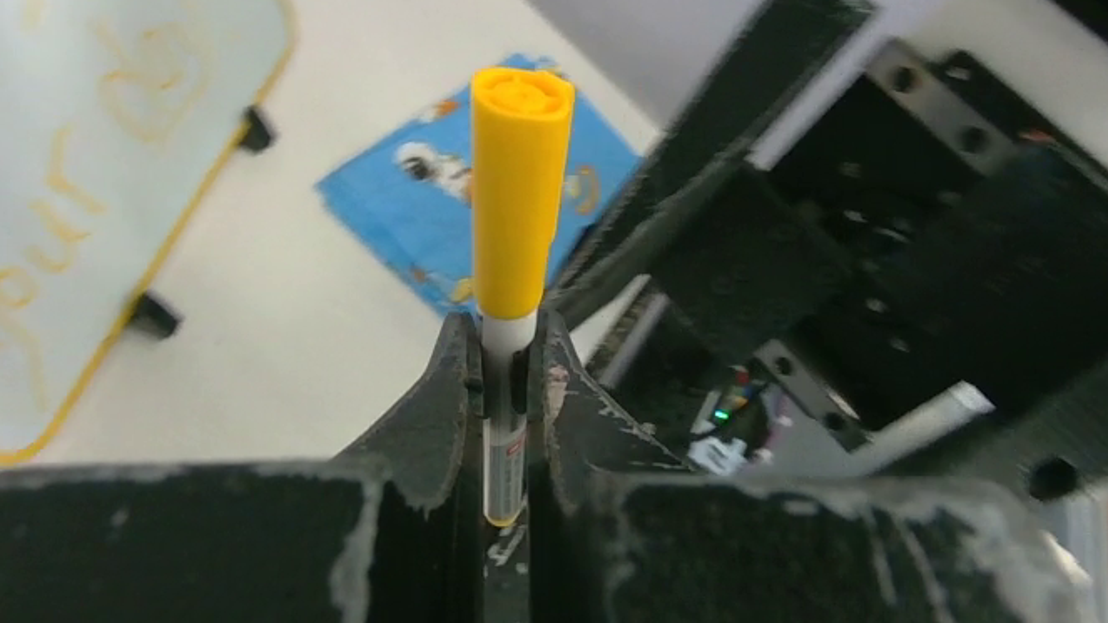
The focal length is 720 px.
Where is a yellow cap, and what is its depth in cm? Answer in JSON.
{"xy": [520, 114], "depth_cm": 8.4}
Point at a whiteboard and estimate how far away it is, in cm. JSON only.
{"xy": [47, 34], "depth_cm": 32.9}
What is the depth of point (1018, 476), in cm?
14.9
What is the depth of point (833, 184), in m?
0.19
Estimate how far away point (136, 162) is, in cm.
38.7
